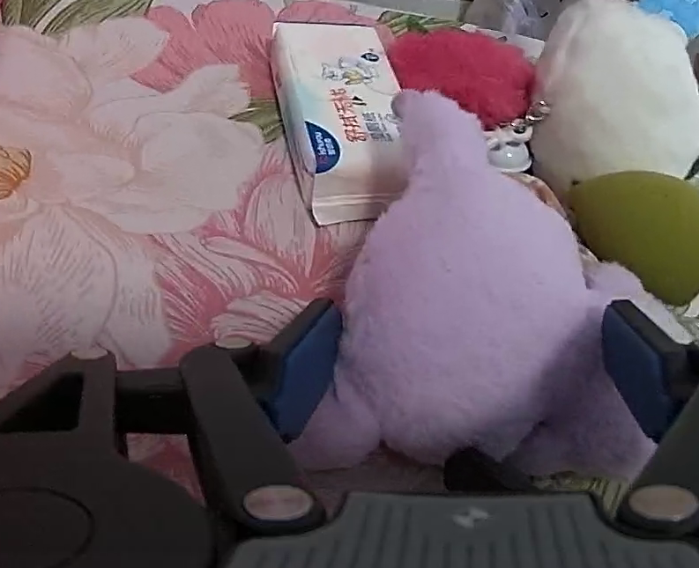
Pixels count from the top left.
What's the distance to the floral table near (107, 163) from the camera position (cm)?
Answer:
The floral table near (107, 163) sits about 19.7 cm away.
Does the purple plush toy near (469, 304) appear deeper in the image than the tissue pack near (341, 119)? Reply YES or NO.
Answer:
NO
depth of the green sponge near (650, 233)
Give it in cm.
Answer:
18.3 cm from the camera.
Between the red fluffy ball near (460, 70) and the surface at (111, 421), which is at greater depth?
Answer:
Looks like the red fluffy ball near (460, 70).
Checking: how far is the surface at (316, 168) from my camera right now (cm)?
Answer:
I'd estimate 19.9 cm.
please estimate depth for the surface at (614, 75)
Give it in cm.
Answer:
That's 20.1 cm.
